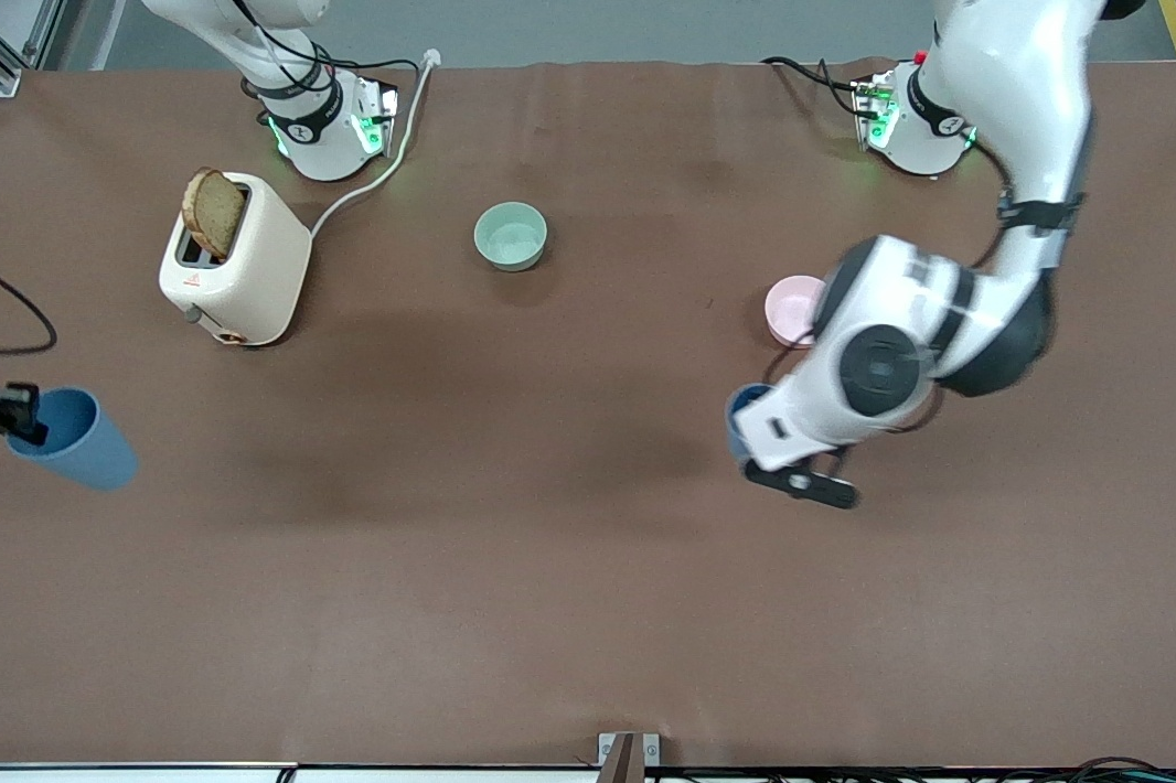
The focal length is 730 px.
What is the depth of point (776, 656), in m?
1.002
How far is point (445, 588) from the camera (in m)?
1.048
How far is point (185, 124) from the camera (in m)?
1.351
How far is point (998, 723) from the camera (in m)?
0.968
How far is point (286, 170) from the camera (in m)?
1.302
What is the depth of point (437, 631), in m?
1.028
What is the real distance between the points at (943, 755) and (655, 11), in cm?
240.8
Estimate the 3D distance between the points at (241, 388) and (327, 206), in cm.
35.3
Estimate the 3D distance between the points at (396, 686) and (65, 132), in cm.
119.0
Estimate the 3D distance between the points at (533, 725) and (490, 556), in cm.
23.7
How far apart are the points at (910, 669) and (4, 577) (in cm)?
130.2
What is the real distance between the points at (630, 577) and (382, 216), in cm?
75.7
